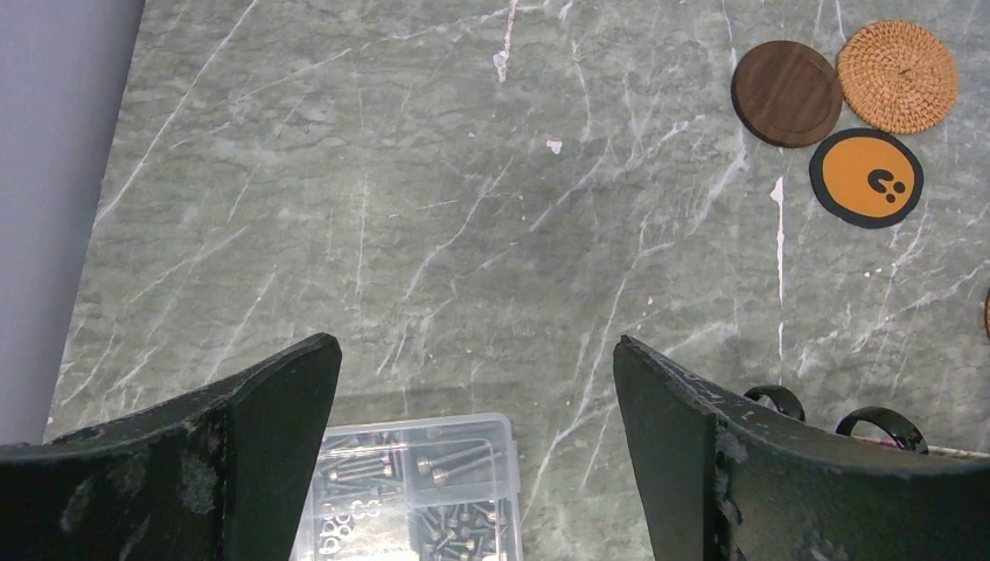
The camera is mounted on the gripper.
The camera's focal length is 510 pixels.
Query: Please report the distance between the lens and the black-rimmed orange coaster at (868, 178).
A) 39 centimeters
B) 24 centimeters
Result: A
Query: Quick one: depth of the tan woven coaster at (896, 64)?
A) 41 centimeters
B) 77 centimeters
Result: A
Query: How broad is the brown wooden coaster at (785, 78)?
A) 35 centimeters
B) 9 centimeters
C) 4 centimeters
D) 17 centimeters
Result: B
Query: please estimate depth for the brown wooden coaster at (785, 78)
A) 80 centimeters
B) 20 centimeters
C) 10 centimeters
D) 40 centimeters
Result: D
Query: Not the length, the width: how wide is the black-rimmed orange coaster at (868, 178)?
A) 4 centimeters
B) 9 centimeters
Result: B
